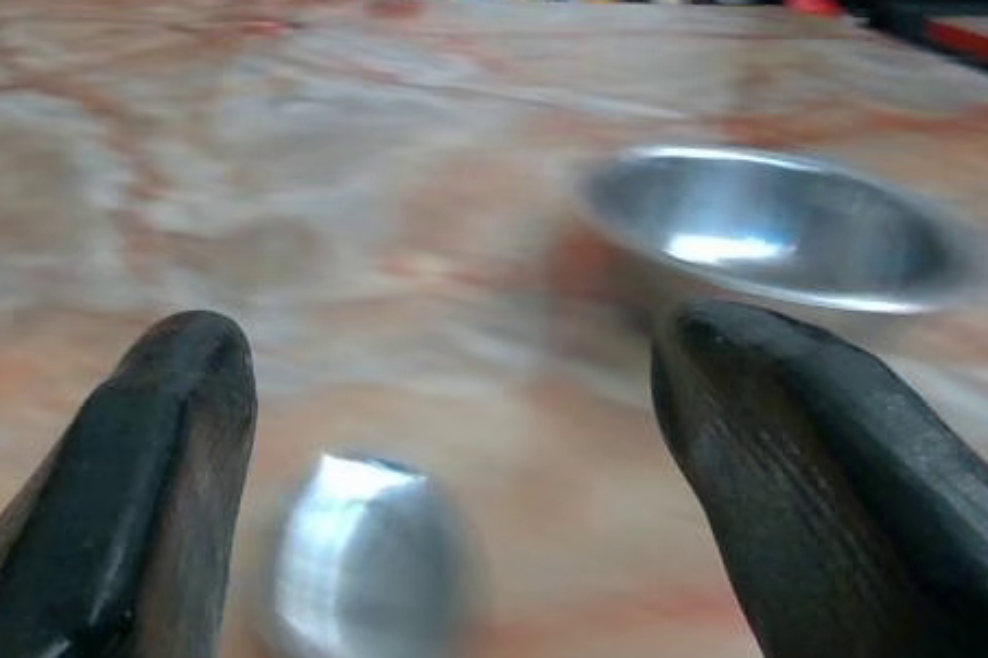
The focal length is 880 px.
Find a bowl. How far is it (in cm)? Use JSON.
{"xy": [822, 241], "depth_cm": 29.8}
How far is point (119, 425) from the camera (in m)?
0.070
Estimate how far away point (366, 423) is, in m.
0.233
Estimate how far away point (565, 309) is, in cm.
29.0
